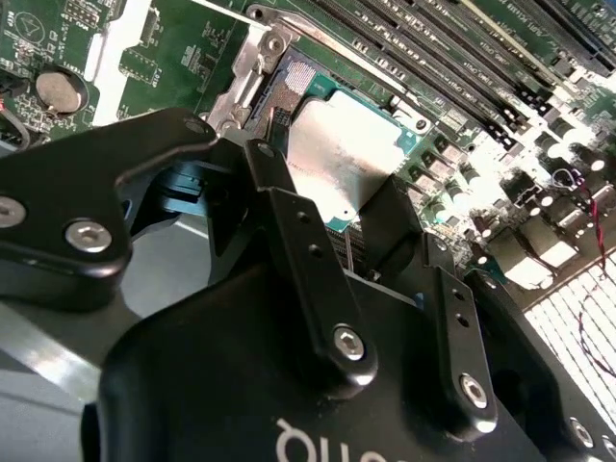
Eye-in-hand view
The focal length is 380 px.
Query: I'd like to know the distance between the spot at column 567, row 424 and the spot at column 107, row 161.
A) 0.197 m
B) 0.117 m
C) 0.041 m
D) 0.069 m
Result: B
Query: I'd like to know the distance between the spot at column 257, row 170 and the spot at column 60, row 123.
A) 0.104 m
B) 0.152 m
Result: B
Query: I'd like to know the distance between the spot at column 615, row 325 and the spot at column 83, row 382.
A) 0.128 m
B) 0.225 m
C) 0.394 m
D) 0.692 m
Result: B
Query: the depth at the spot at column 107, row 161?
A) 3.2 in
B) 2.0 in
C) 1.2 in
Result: A
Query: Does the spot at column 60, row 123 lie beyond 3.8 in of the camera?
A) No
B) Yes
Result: B
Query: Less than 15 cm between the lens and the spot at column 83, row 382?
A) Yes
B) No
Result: A
